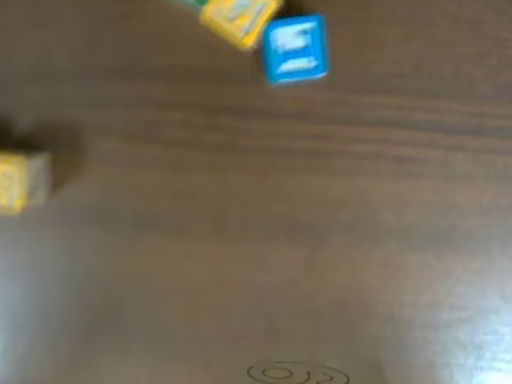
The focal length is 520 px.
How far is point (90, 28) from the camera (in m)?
0.30
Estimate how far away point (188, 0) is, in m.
0.26
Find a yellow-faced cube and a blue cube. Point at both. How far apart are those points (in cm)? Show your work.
Yellow-faced cube: pixel (244, 2), depth ≈ 26.1 cm
Blue cube: pixel (294, 34), depth ≈ 26.3 cm
Offset across the image ≈ 2.9 cm
Depth offset = 26.3 − 26.1 = 0.2 cm
Straight-line distance = √(offset across the image² + depth offset²) = √(2.9² + 0.2²) = 2.9 cm
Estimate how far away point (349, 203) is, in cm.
31.8
